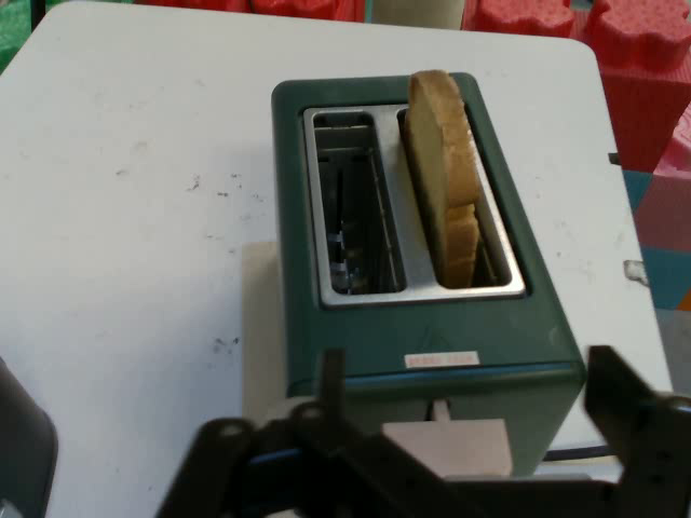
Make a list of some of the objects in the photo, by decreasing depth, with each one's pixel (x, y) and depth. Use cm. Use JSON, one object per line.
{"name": "green toaster", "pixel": [356, 270], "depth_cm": 42.4}
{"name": "bread slice", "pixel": [441, 150], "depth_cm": 29.4}

